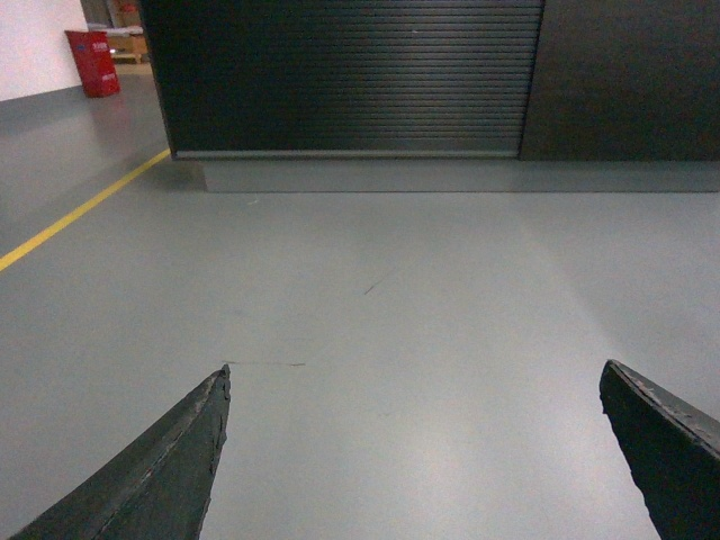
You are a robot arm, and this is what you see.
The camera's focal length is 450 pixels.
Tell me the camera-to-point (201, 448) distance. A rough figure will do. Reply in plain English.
9 cm.
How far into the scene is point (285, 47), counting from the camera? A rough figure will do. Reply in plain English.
Close to 157 cm.
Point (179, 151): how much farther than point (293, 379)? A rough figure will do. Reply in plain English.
Approximately 83 cm.
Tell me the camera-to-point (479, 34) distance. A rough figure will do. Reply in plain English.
I'd estimate 153 cm.
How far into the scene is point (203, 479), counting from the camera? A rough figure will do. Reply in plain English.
9 cm from the camera.
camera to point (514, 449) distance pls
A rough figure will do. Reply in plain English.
The depth is 80 cm.
